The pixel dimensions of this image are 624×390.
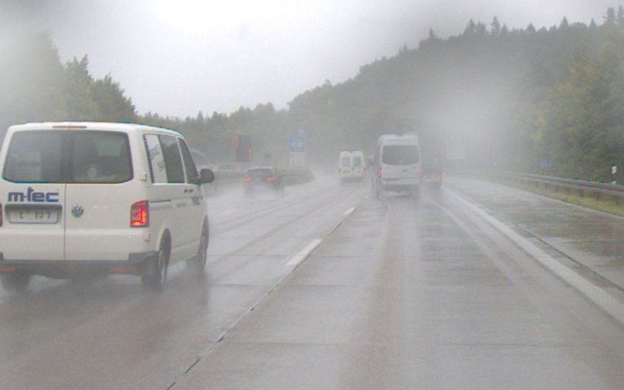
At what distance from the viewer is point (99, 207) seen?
1304 cm

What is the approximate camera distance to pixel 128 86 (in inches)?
517

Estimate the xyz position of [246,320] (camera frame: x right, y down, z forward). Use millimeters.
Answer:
(-606, 1105, 11777)

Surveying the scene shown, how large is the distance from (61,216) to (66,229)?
136mm

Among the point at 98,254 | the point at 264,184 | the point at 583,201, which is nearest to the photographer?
the point at 98,254

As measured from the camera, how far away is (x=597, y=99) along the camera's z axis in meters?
65.0

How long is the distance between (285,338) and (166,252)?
421cm

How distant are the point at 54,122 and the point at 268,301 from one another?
9.25 feet

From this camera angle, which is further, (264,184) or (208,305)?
(264,184)

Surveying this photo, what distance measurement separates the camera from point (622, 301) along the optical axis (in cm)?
1342

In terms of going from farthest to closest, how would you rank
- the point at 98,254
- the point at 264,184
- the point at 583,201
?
the point at 264,184
the point at 583,201
the point at 98,254

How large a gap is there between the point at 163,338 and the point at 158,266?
4.56 feet

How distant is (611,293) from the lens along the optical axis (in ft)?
47.2

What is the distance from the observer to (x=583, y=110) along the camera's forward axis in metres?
68.9

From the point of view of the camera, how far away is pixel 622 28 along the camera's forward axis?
64.5 m

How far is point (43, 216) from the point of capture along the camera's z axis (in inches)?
515

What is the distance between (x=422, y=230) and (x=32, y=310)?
57.8 m

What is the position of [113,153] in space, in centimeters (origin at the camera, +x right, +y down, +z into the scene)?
(-202, -41, 1309)

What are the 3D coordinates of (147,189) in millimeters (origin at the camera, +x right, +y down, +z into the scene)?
(-1705, -56, 13262)

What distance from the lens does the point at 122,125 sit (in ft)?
43.3

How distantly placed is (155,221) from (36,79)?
181cm
